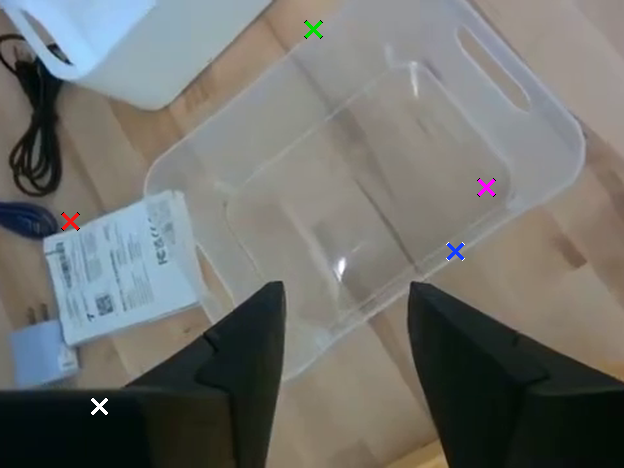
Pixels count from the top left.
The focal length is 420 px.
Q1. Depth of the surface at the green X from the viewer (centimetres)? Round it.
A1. about 31 cm

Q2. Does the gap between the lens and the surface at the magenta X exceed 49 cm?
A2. no

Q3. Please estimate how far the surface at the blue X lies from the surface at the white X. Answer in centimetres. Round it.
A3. about 26 cm

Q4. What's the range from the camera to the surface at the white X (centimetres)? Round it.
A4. about 3 cm

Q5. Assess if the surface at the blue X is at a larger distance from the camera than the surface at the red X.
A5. no

